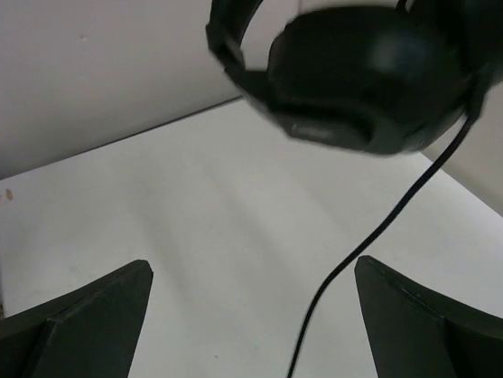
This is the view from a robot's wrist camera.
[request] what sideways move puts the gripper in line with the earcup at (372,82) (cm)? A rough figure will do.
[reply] 5 centimetres right.
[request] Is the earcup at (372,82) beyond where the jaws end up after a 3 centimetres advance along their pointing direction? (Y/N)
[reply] Y.
